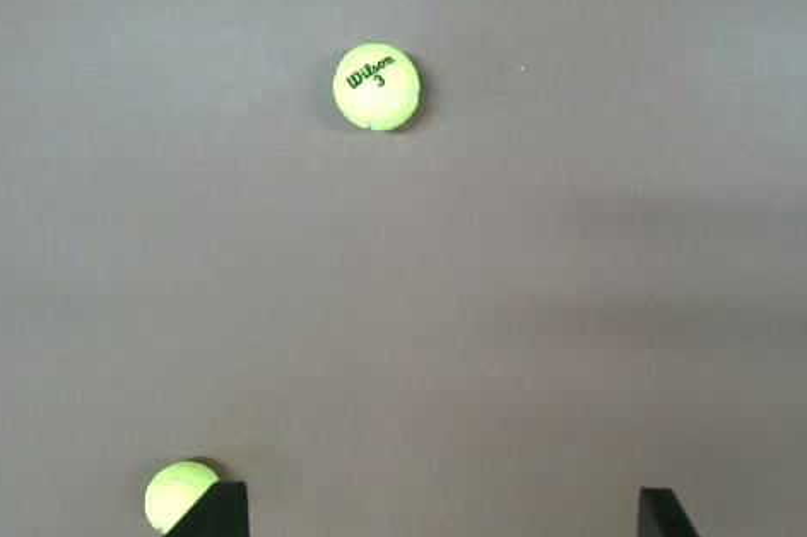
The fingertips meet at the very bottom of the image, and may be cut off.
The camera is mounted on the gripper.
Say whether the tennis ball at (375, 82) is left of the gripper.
Yes

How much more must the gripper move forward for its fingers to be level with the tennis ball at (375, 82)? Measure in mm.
364 millimeters

